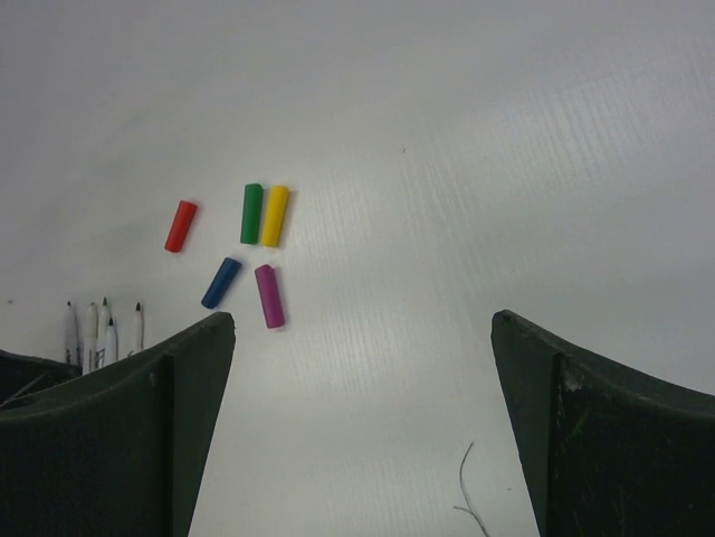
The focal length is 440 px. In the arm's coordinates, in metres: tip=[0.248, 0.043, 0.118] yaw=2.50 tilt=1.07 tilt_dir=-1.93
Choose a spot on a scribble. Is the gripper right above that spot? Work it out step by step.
Scribble: pixel (467, 509)
Where the gripper would land: (451, 320)
Offset right in the image ≈ 0.006 m
Offset up in the image ≈ -0.102 m
Image right, in the arm's axes = (cos(yaw), sin(yaw)) = (cos(2.50), sin(2.50)) = (-0.801, 0.598)
Image up, in the arm's axes = (-sin(yaw), cos(yaw)) = (-0.598, -0.801)
Move = offset right × image right + offset up × image up = 0.006 × (-0.801, 0.598) + (-0.102) × (-0.598, -0.801) = (0.056, 0.085) m
Target = tip + move = (0.248, 0.043) + (0.056, 0.085) = (0.304, 0.128) m
Length of the move = √(0.056² + 0.085²) = 0.102 m
Lined up (within 0.02 m)? 0.102 ≥ 0.02, so no
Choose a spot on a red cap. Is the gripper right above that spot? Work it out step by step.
Red cap: pixel (187, 209)
Where the gripper would land: (451, 320)
Offset right in the image ≈ -0.197 m
Offset up in the image ≈ 0.085 m
Image right, in the arm's axes = (cos(yaw), sin(yaw)) = (cos(2.50), sin(2.50)) = (-0.801, 0.598)
Image up, in the arm's axes = (-sin(yaw), cos(yaw)) = (-0.598, -0.801)
Move = offset right × image right + offset up × image up = -0.197 × (-0.801, 0.598) + 0.085 × (-0.598, -0.801) = (0.107, -0.186) m
Target = tip + move = (0.248, 0.043) + (0.107, -0.186) = (0.355, -0.143) m
Length of the move = √(0.107² + (-0.186)²) = 0.215 m
Lined up (within 0.02 m)? 0.215 ≥ 0.02, so no
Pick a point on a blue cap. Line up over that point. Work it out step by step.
Blue cap: pixel (229, 269)
Where the gripper would land: (451, 320)
Offset right in the image ≈ -0.154 m
Offset up in the image ≈ 0.037 m
Image right, in the arm's axes = (cos(yaw), sin(yaw)) = (cos(2.50), sin(2.50)) = (-0.801, 0.598)
Image up, in the arm's axes = (-sin(yaw), cos(yaw)) = (-0.598, -0.801)
Move = offset right × image right + offset up × image up = -0.154 × (-0.801, 0.598) + 0.037 × (-0.598, -0.801) = (0.101, -0.122) m
Target = tip + move = (0.248, 0.043) + (0.101, -0.122) = (0.349, -0.079) m
Length of the move = √(0.101² + (-0.122)²) = 0.158 m
Lined up before moving (within 0.02 m)? 0.158 ≥ 0.02, so no
